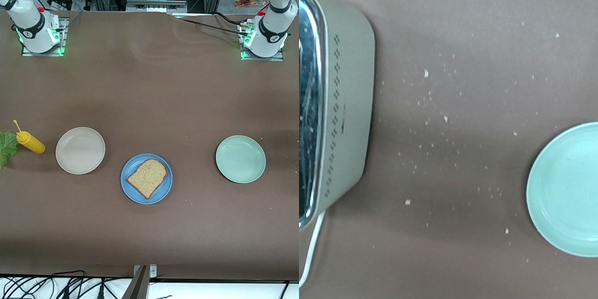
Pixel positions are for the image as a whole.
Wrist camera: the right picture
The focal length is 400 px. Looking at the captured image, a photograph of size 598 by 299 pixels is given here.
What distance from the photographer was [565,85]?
52.8 cm

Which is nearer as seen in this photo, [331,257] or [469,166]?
[469,166]

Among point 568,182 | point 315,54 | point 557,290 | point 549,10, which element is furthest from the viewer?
point 557,290

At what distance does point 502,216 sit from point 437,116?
0.17 meters

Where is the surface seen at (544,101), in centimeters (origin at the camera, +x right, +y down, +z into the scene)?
(13.3, -6.6, 53.5)

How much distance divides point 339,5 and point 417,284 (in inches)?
15.97

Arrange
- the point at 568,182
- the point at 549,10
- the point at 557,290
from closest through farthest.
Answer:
the point at 549,10 < the point at 568,182 < the point at 557,290

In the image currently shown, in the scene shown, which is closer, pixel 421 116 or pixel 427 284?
pixel 421 116

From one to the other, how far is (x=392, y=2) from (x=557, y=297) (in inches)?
19.31

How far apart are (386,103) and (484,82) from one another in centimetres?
13.8

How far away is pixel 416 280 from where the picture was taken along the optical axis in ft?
2.00

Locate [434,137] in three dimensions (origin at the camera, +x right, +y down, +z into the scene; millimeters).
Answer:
(-18, -16, 562)

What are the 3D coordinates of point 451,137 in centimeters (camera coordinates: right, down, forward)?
(0.6, -1.6, 55.9)

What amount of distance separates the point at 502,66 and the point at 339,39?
219 mm

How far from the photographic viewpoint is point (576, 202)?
55.5 cm

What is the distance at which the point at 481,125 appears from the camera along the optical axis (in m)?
0.55

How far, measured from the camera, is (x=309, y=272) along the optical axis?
626 millimetres

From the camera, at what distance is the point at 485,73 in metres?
0.54

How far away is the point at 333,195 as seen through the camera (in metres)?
0.47

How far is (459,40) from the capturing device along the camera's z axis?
20.95 inches

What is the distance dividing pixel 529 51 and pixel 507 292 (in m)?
0.36

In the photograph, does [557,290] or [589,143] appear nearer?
[589,143]

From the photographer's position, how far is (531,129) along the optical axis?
54.5 centimetres
